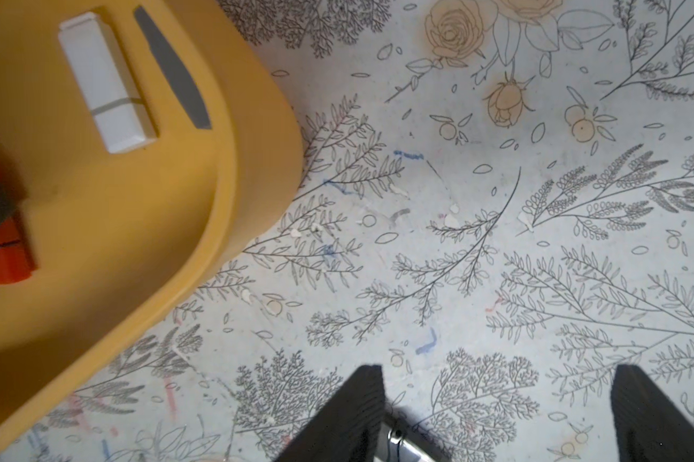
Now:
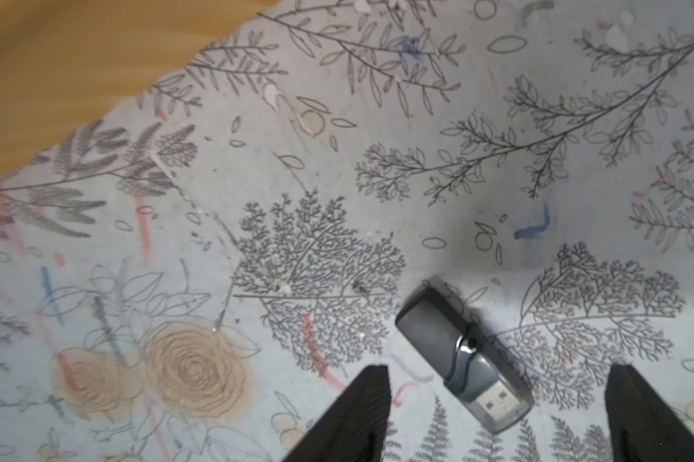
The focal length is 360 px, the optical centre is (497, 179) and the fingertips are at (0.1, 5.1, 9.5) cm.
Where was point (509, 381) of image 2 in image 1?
[429, 455]
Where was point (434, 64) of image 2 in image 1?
[345, 258]
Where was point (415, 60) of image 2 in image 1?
[332, 258]
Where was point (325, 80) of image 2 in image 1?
[279, 280]
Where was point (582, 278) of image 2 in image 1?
[466, 371]
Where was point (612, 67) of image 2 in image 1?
[453, 238]
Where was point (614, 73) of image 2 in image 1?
[454, 241]
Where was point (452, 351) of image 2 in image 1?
[386, 442]
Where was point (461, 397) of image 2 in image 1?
out of view
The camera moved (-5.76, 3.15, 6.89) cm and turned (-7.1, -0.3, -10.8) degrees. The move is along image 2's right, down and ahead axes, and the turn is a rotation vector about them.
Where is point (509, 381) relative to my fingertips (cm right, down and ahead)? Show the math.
Same point in image 1: (429, 455)
Lens distortion: small
Without the rotation = (429, 455) rotated by (7.1, 0.3, 10.8) degrees = (394, 374)
Parallax in x = 394 - 509 = -115 px
Pixels from centre = 394 - 497 = -103 px
Depth = (focal length · move right - pixels from centre · move ahead) / parallax = (360 · (-5.76) - (-103) · 6.89) / (-115) = (-2073.6 - (-709.67)) / (-115) = -1363.93 / (-115) = 11.9 cm
Right of the camera ≈ 0.4 cm
Down from the camera ≈ 6.3 cm
From the fingertips = (right, down, depth) - fingertips = (0.4, 6.3, 11.9) - (0.1, 5.1, 9.5) = (0.3, 1.2, 2.4) cm
Would the fingertips close on that exact spot? no
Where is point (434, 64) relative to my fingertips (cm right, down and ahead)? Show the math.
Same point in image 1: (345, 258)
Lens distortion: small, but non-square pixels can throw off triangulation
Depth by eye ≈ 10.8 cm
Right of the camera ≈ -1.9 cm
Down from the camera ≈ -3.2 cm
From the fingertips = (right, down, depth) - fingertips = (-1.9, -3.2, 10.8) - (0.1, 5.1, 9.5) = (-2.0, -8.3, 1.3) cm
Would the fingertips close on that exact spot? no
